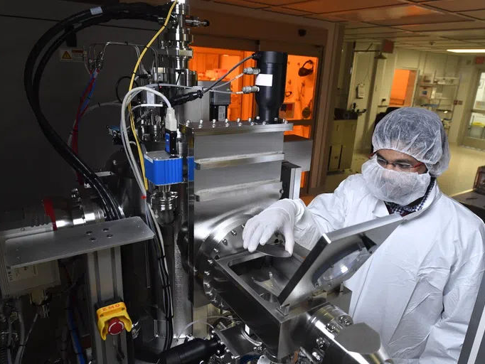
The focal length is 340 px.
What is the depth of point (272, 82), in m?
0.915
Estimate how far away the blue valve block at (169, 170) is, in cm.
82.0
